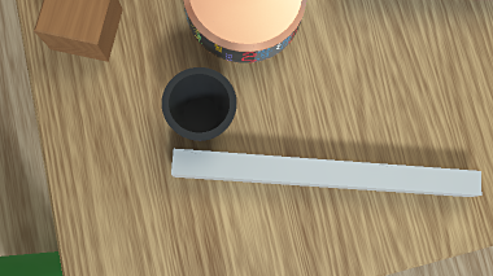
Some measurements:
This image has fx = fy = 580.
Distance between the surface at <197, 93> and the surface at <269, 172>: 7cm
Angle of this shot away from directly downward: 10 degrees
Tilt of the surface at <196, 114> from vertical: 90 degrees
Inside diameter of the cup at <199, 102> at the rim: 4cm
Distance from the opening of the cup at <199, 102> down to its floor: 4cm
